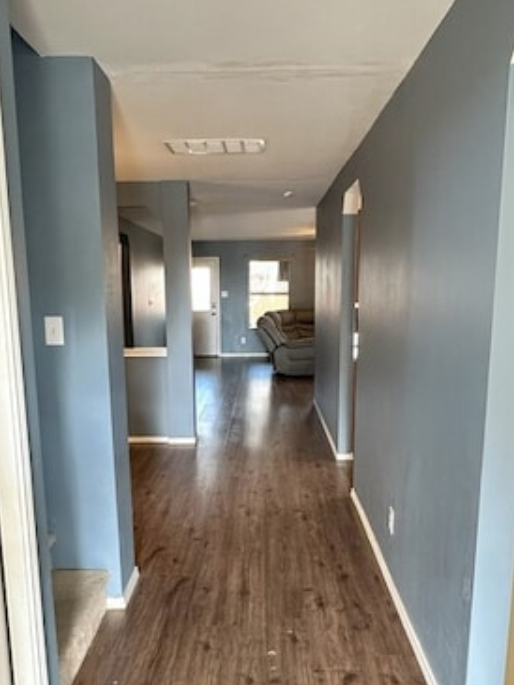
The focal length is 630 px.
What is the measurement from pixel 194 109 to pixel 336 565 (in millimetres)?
2504

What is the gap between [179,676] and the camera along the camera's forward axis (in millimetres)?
2298

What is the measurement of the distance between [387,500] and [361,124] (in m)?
2.16

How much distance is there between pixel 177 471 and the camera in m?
5.04

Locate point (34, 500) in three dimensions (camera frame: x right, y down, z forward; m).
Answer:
(-0.67, 0.49, 1.84)

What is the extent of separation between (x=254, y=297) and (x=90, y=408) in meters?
9.68

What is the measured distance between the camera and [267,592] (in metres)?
2.99

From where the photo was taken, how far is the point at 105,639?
258 cm

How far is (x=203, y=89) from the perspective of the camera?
3.13 m

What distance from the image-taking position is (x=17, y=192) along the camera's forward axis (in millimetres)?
1899

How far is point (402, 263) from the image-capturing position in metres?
3.07

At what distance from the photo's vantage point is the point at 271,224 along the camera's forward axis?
9.38 m

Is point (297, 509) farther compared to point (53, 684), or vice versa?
point (297, 509)

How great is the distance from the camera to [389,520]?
3.14 meters

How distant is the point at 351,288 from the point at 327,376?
52.5 inches

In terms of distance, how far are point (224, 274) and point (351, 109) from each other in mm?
8805

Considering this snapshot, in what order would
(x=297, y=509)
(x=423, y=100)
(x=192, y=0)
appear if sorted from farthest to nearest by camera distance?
(x=297, y=509)
(x=423, y=100)
(x=192, y=0)

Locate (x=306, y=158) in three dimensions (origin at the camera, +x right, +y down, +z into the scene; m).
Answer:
(0.35, -1.24, 4.76)

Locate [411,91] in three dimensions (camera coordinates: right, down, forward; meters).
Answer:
(0.66, -1.03, 2.90)

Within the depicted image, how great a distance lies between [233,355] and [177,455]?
7.22 m

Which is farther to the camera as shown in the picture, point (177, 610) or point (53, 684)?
point (177, 610)

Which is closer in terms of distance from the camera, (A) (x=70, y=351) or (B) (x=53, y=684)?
(B) (x=53, y=684)

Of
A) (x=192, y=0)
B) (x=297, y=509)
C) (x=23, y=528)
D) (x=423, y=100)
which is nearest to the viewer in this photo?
(x=23, y=528)
